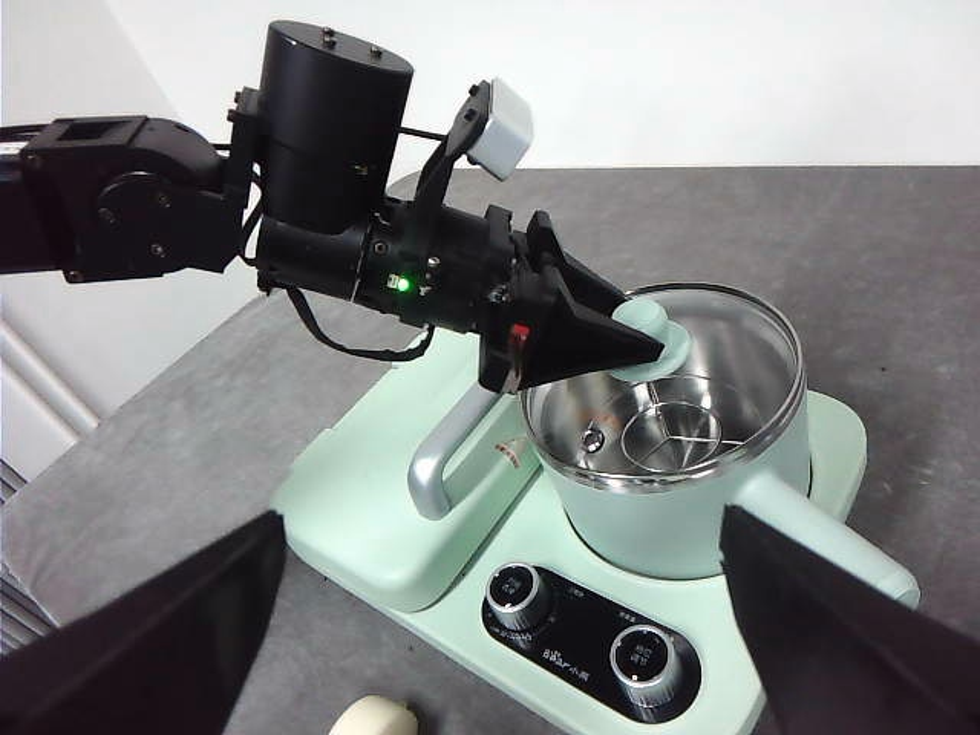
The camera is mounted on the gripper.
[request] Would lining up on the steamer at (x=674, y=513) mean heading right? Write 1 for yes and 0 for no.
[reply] 1
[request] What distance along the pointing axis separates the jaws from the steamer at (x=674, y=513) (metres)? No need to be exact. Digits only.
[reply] 0.19
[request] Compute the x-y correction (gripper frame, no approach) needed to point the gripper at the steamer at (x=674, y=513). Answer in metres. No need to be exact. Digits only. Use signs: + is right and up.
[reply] [0.09, -0.12]
